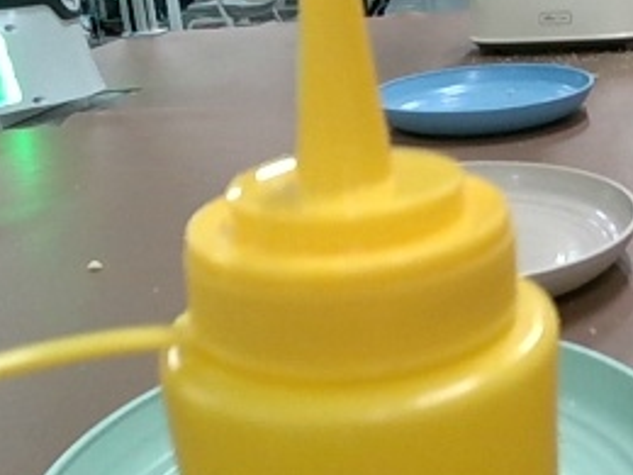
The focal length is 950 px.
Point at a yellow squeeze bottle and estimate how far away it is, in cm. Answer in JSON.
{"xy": [361, 359], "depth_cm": 9.2}
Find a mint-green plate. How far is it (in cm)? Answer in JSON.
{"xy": [631, 451], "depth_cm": 29.8}
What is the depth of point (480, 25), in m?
1.175
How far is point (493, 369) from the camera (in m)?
0.096
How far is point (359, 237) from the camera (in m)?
0.094
